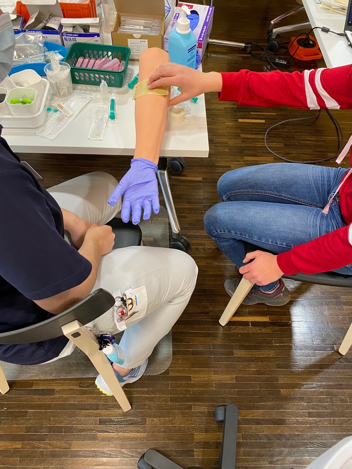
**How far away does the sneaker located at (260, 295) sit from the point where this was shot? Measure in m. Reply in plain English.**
The camera is 1.82 m from the sneaker located at (260, 295).

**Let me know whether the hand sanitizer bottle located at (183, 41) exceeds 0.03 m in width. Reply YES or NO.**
YES.

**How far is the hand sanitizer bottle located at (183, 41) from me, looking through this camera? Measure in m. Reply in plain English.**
It's roughly 1.48 m from the lens.

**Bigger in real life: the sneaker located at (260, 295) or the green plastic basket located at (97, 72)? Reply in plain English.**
The sneaker is physically larger.

